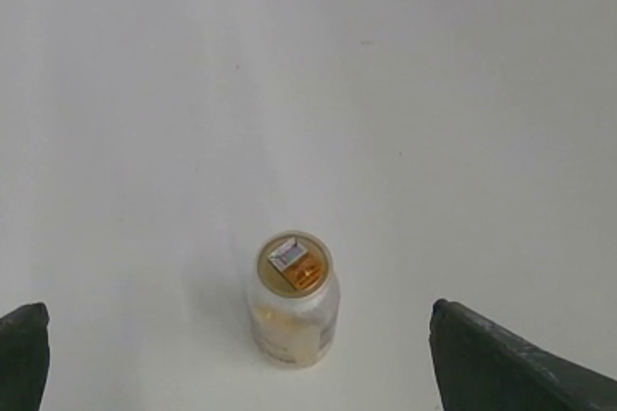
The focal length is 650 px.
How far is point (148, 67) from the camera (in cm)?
52.6
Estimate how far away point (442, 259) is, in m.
0.424
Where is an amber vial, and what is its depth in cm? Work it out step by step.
Location: (296, 295)
Opposite edges: (247, 299), (339, 299)
Size in pixels = 339 - 247 = 92 px
Physical size ~ 4.8 cm
Distance = focal length * physical size / size in pixels = 650 * 4.8 / 92 = 33.9 cm
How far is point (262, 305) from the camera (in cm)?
33.1
